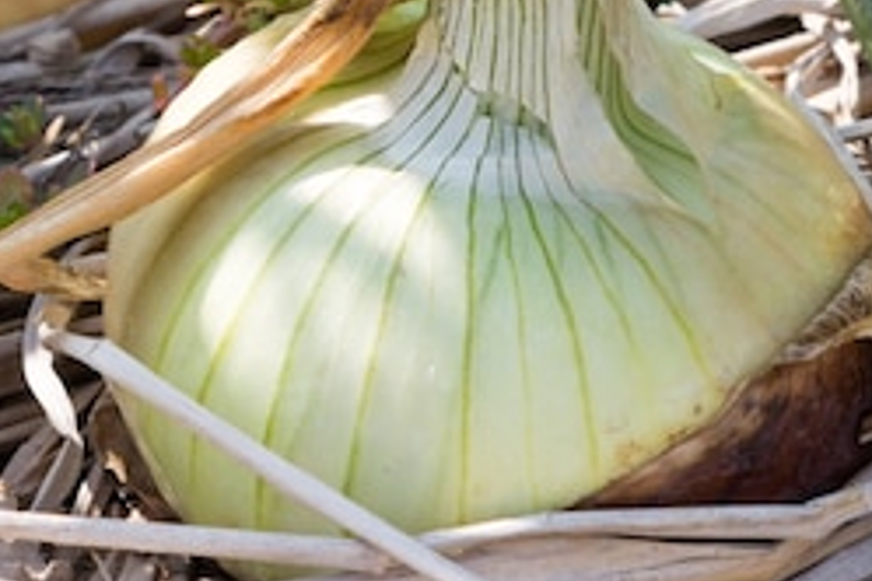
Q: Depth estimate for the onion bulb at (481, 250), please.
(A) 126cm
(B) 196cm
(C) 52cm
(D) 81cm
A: C
